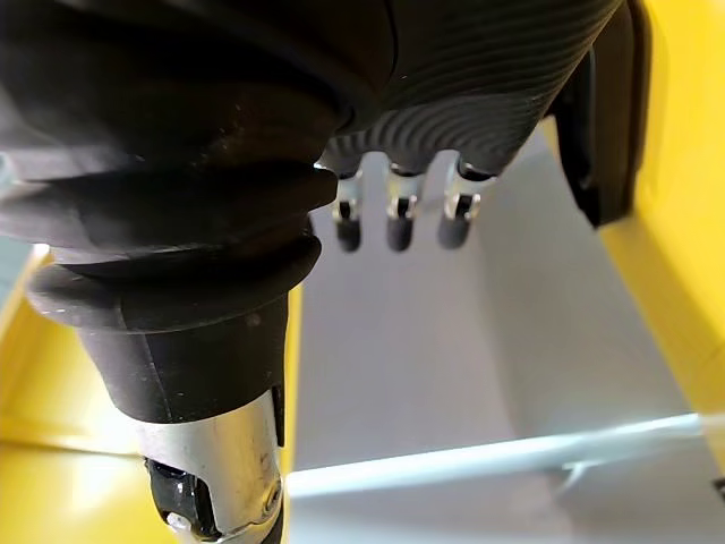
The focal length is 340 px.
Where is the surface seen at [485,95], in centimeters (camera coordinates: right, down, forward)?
(3.1, -4.5, 8.2)

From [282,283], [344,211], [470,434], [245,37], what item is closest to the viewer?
[245,37]

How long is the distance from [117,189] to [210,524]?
0.086 meters

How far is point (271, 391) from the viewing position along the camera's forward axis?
0.280 ft

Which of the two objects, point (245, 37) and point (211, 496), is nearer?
point (245, 37)

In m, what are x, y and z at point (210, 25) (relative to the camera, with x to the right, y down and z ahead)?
(-0.018, -0.032, 0.042)

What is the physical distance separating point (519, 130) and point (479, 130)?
1.2 cm

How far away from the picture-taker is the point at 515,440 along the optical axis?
0.769 metres

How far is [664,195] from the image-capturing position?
0.200 m

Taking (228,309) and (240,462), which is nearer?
(228,309)

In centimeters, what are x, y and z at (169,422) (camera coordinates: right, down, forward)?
(-4.1, 3.0, 7.5)

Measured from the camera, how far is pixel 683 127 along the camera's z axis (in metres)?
0.165

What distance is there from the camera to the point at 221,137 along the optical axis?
5.1cm

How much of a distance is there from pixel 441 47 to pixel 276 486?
0.119 metres

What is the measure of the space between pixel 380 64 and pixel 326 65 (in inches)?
0.52

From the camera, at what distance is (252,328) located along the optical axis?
7.1 cm

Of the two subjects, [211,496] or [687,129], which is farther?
[687,129]

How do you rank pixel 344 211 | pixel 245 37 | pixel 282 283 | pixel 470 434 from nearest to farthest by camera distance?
pixel 245 37, pixel 282 283, pixel 344 211, pixel 470 434

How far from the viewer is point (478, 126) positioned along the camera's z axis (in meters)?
0.094

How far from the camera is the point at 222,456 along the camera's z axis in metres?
0.083

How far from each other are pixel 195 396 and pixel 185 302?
2.6 centimetres

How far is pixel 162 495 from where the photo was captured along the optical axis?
85mm

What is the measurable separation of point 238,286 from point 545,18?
0.079 meters
